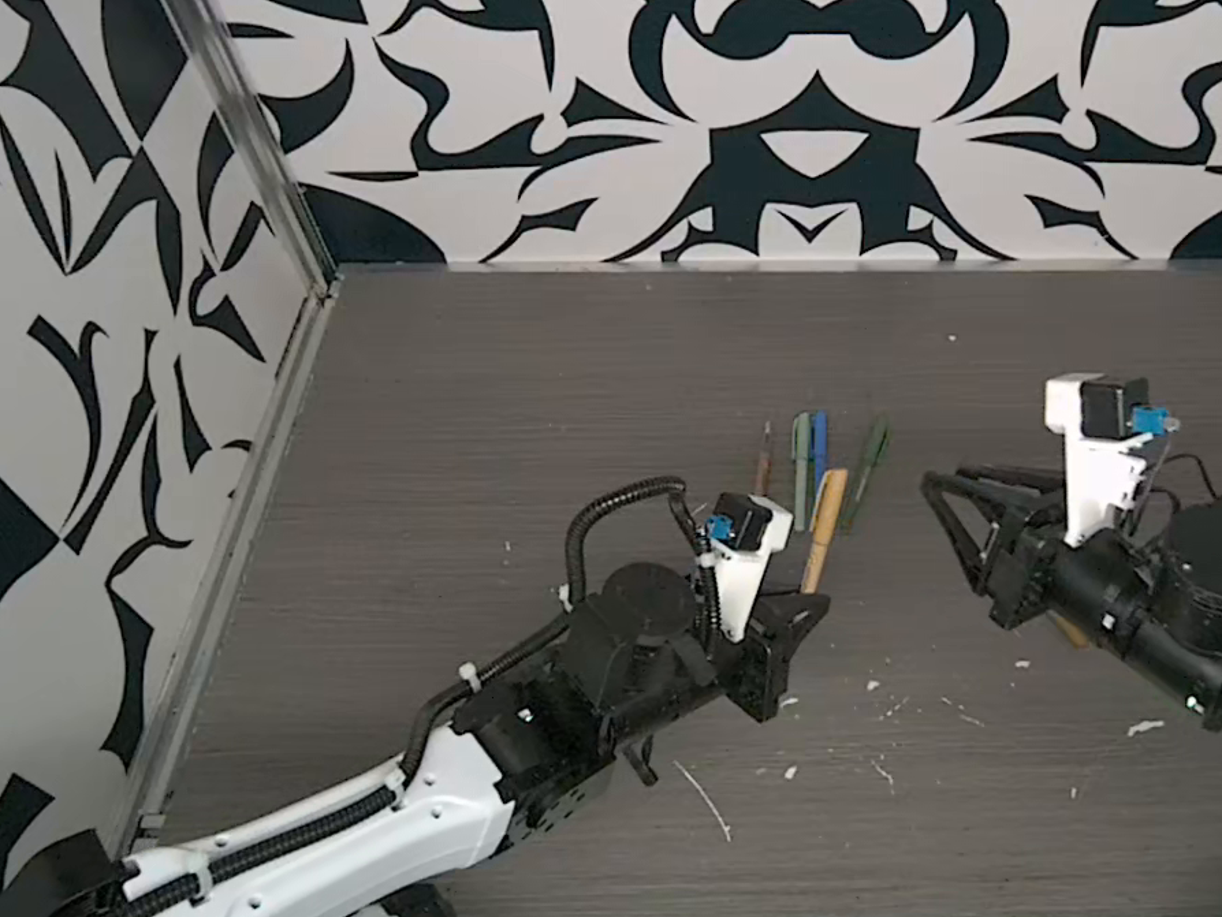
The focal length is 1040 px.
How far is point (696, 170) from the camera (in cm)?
118.5
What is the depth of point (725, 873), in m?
0.815
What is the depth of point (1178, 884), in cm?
81.2
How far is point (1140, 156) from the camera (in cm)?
121.0
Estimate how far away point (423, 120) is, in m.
1.137
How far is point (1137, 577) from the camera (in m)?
0.551
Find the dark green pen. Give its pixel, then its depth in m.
(872, 454), 1.065 m
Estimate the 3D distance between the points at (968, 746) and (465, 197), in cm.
82.0
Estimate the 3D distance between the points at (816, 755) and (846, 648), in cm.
10.1
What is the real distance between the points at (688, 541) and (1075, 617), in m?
0.242
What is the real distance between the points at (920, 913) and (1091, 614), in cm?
37.1
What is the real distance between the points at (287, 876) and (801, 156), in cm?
89.6
